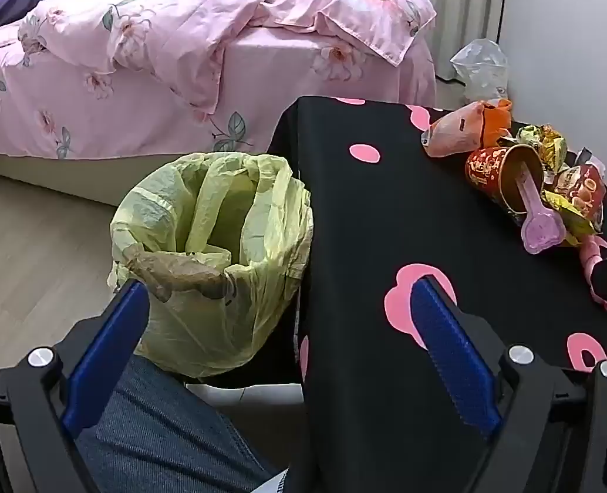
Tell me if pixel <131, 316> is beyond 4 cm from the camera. yes
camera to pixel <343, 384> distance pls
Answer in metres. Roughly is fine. 0.23 m
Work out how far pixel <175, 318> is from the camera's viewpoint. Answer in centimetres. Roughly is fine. 30 cm
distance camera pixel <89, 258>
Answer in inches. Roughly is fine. 37 in
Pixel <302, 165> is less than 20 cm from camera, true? no
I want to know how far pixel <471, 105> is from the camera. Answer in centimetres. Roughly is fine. 37 cm
